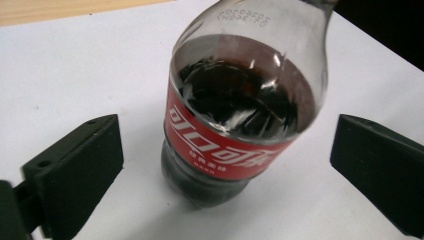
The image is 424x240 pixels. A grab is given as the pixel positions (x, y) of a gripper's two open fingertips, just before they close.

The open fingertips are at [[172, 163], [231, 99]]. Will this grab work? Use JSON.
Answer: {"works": true}

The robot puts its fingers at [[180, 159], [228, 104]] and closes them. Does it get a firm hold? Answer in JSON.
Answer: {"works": true}

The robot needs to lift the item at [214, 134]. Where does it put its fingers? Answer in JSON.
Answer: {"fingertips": [[172, 161], [228, 97]]}

